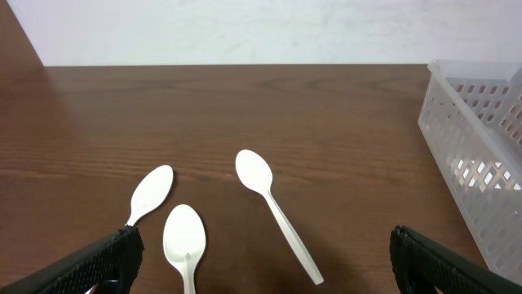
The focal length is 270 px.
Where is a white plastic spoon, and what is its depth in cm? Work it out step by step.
Pixel: (183, 233)
Endpoints: (163, 249), (204, 249)
Apparent size = 204 - 163 = 41 px
Real size ≈ 3.7 cm
Depth = focal length * real size / apparent size = 270 * 3.7 / 41 = 24.4 cm
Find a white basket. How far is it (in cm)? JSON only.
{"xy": [470, 119], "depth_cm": 24.3}
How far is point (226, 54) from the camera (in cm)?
56.6
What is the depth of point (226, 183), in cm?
30.6
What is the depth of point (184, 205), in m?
0.263
